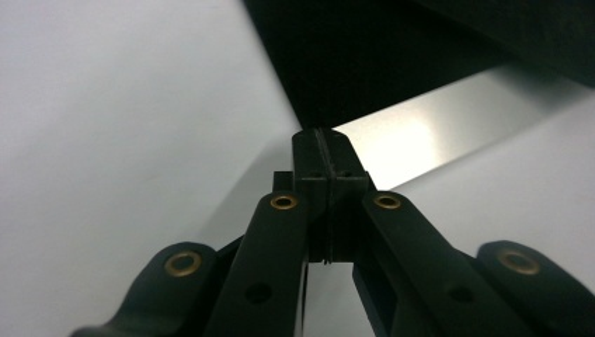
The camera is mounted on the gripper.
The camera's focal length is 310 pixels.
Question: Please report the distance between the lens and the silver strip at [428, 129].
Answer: It's about 123 millimetres away.

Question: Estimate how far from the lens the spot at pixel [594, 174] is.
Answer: I'd estimate 134 millimetres.

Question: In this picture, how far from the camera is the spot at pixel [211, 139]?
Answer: Its depth is about 107 millimetres.

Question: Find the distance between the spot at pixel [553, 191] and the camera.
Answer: Close to 128 millimetres.

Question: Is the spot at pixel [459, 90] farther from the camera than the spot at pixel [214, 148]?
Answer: yes

